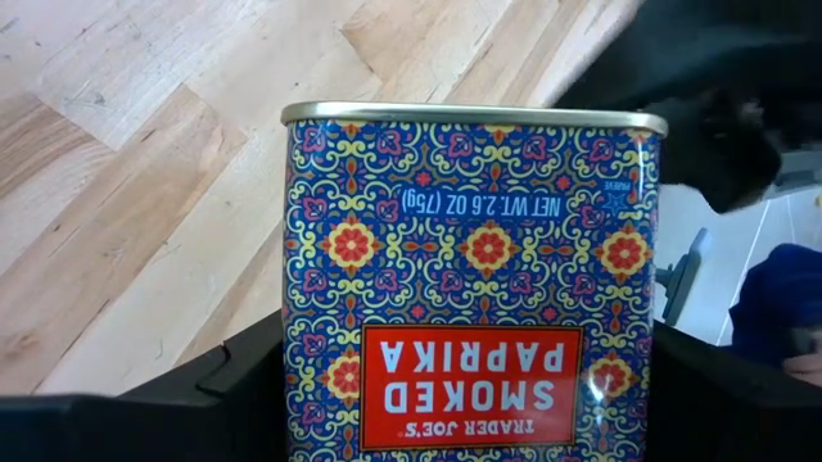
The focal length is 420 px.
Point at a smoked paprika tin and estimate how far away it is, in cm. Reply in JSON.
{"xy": [472, 209], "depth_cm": 6.5}
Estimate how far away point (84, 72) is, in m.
0.194
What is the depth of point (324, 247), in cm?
6.5
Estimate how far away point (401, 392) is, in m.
0.067
